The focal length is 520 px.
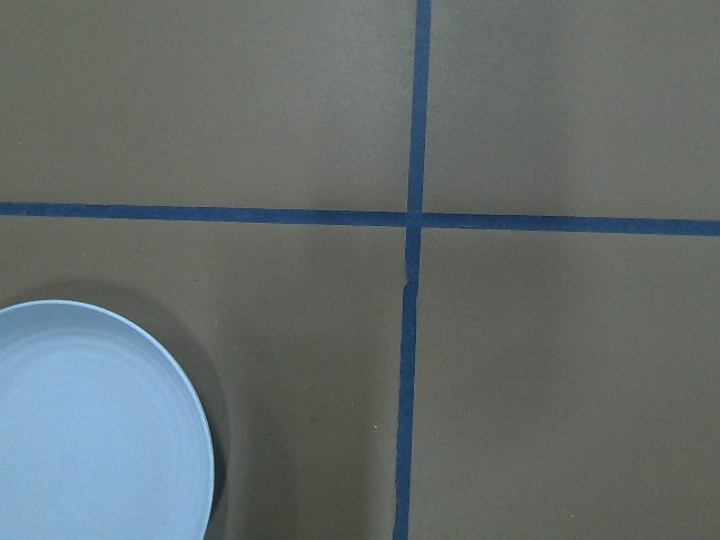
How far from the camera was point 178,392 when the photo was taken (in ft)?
1.175

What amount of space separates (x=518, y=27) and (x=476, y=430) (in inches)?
10.95

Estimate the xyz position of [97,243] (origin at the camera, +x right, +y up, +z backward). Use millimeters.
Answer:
(-195, 18, -384)

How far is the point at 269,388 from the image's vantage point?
36.5cm

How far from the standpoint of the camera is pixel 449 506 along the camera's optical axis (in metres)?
0.348

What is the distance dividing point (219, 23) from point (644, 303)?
0.358m

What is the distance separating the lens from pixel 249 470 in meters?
0.364

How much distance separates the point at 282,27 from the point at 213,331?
226mm

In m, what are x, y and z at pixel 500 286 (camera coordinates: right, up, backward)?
(0.094, -0.012, -0.353)

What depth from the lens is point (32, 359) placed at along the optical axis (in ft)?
1.232

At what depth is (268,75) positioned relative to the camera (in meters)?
0.377

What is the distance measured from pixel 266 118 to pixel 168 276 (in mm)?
134

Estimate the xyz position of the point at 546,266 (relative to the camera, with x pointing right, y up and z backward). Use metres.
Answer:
(0.124, 0.002, -0.350)

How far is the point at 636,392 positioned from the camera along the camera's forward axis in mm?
341

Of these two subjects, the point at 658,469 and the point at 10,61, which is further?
the point at 10,61

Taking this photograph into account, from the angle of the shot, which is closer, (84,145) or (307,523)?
(307,523)

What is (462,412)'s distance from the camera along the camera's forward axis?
0.351 metres

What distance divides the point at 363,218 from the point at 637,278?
18.7cm

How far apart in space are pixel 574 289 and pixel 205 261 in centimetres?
25.7

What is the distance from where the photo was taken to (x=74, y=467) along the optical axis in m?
0.371
